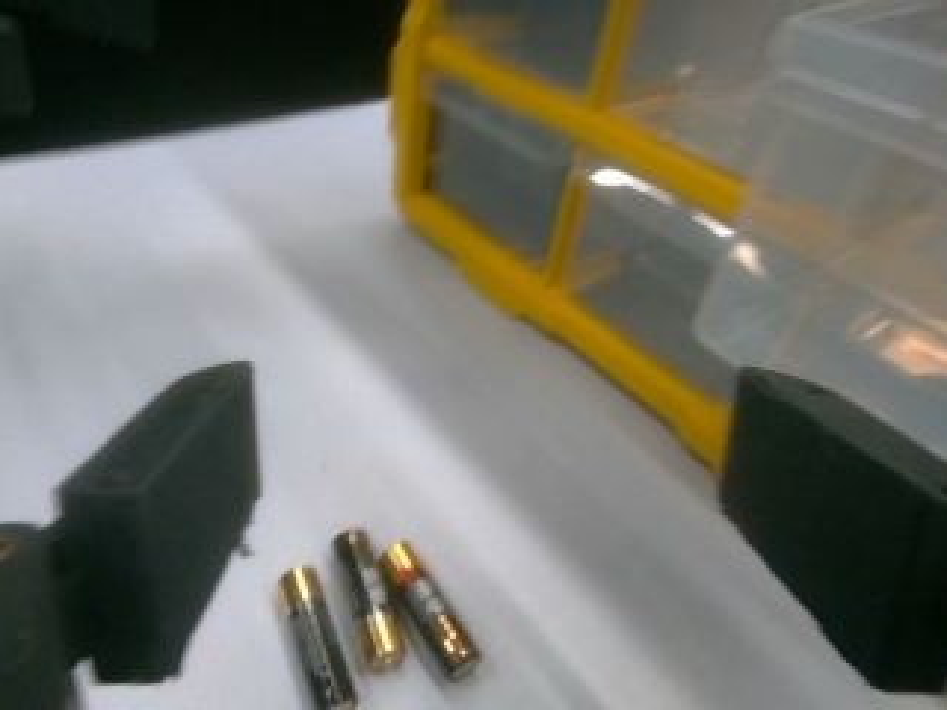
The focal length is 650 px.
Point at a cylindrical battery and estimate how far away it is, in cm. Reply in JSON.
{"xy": [439, 625], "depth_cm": 21.0}
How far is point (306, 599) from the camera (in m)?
0.22
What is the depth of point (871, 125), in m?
0.11
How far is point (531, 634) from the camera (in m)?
0.23
